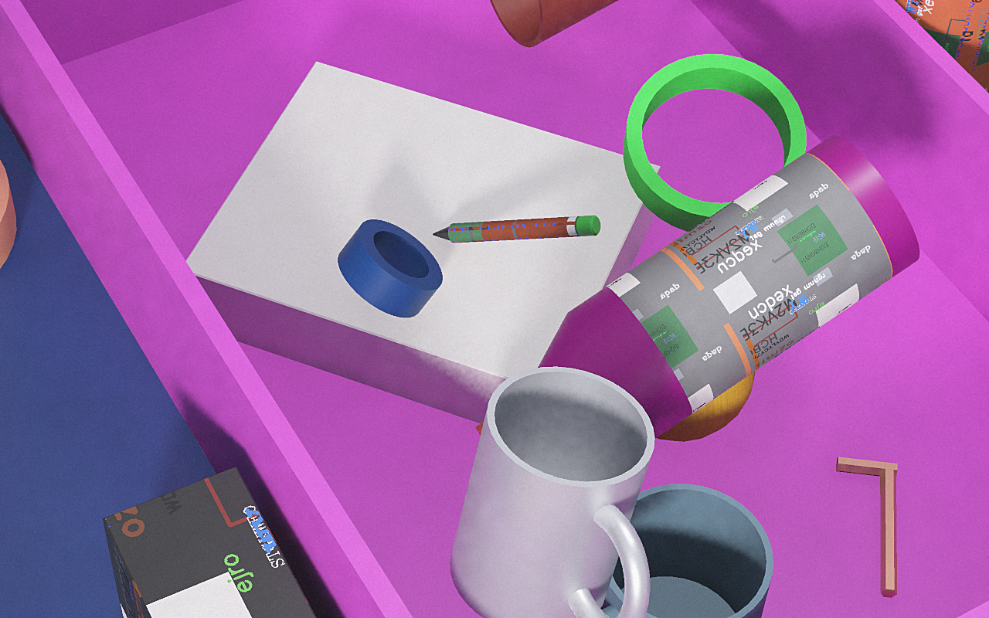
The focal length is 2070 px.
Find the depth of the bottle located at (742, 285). 90 centimeters
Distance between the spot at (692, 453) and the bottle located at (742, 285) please 14 centimeters
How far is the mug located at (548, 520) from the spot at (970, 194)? 36 centimeters
